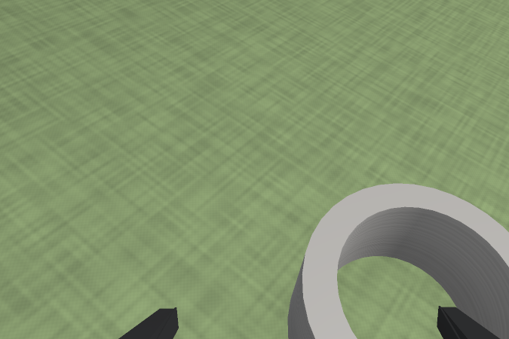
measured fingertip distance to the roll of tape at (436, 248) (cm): 8.4
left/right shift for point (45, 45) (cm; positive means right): -18.6
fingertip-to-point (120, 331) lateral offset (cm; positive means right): -8.1
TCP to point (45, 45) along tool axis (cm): 16.6
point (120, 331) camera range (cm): 16.8
